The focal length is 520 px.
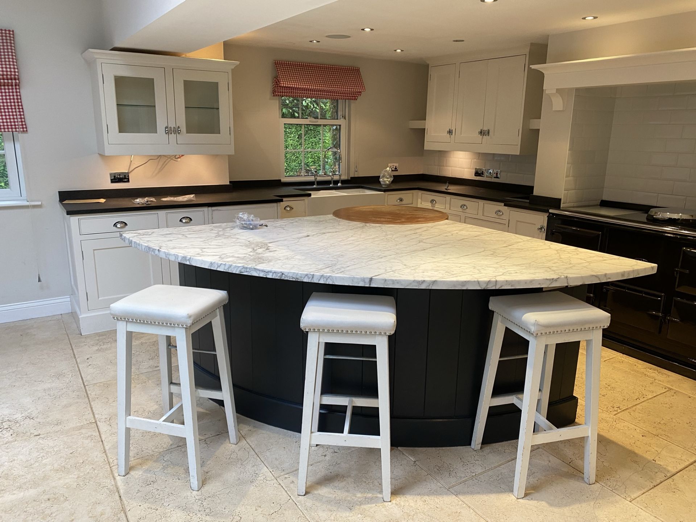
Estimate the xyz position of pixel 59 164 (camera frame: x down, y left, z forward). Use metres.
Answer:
(-0.76, 2.26, 4.04)

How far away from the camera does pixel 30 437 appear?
2.52 meters

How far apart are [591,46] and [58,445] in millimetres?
4418

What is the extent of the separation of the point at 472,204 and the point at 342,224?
2331 millimetres

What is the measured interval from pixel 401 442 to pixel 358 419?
233 millimetres

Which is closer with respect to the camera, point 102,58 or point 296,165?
point 102,58

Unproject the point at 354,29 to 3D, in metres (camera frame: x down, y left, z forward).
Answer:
(-1.90, -0.05, 4.23)

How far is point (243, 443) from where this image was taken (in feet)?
8.11

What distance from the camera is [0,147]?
392 centimetres

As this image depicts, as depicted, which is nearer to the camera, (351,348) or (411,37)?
(351,348)

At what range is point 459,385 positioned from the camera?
7.93 feet

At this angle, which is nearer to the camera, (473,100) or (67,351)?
(67,351)

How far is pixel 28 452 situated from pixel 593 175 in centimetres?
434

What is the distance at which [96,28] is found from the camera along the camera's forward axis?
3996 mm

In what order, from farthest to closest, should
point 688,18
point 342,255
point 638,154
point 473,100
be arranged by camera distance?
point 473,100
point 638,154
point 688,18
point 342,255

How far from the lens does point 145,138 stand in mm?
3973

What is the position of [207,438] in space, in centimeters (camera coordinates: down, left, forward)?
(86, 68, 251)

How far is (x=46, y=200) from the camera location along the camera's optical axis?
405cm

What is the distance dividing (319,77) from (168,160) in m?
1.85

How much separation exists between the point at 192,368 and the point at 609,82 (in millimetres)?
3404

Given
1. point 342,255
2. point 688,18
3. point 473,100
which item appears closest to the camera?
point 342,255

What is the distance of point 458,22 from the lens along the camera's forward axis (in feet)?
12.7

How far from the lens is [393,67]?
5902mm
